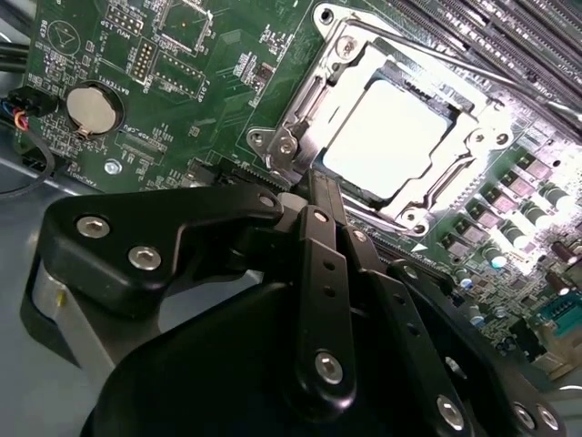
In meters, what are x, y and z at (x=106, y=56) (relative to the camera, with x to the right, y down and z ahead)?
(-0.075, -0.065, 0.146)

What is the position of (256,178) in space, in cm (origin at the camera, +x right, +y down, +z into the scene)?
(-1.6, -1.7, 17.2)

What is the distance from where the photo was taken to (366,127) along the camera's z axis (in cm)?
15.2

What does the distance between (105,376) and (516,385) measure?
0.092 m

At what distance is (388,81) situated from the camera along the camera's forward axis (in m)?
0.144

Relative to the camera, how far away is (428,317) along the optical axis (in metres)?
0.106

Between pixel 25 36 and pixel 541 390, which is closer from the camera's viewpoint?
pixel 25 36

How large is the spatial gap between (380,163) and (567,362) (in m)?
0.165

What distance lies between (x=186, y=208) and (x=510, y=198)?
0.156m

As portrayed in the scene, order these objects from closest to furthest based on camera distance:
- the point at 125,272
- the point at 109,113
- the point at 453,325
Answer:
1. the point at 125,272
2. the point at 453,325
3. the point at 109,113

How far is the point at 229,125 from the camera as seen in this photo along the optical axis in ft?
0.525

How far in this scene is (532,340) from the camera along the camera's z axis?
0.690ft

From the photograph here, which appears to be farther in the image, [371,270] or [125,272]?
[371,270]

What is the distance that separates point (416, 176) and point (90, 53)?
0.149m

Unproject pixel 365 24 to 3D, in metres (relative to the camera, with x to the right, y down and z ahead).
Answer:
(0.028, -0.070, 0.132)

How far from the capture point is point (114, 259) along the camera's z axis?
0.069 metres

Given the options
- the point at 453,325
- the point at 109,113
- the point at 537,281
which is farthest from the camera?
the point at 537,281

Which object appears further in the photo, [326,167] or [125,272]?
[326,167]

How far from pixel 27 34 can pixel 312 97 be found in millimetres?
125

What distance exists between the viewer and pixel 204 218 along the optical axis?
0.093 meters

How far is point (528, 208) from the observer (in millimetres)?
180

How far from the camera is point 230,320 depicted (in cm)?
7.4
